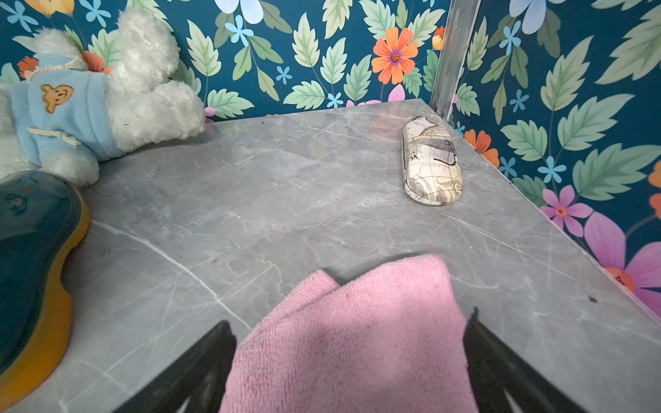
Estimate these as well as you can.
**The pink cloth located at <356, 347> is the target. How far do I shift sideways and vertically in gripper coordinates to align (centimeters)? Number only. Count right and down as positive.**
(0.9, 4.4)

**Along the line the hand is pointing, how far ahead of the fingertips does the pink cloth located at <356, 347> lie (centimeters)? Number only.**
2.3

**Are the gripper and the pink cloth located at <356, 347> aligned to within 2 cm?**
No.

